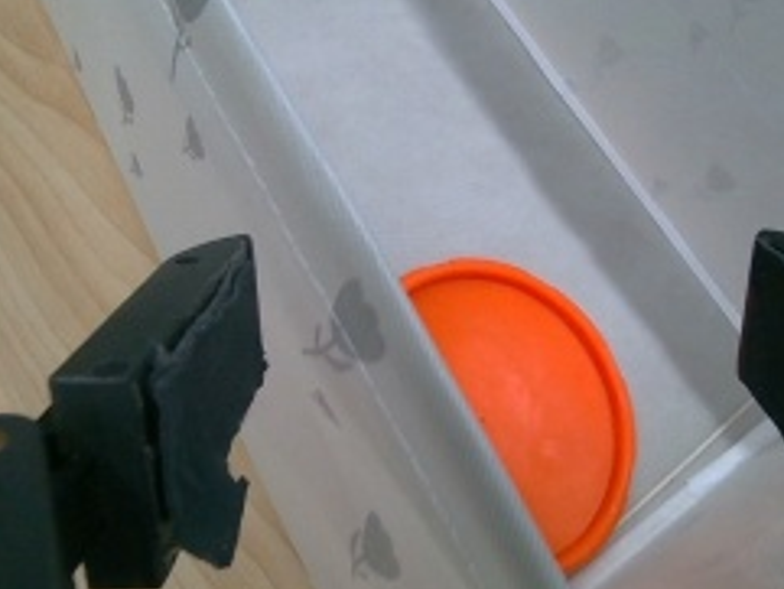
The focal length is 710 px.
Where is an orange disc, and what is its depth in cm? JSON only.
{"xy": [531, 398], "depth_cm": 33.9}
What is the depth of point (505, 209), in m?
0.405
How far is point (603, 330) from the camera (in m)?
0.386
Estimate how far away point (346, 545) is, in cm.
21.7
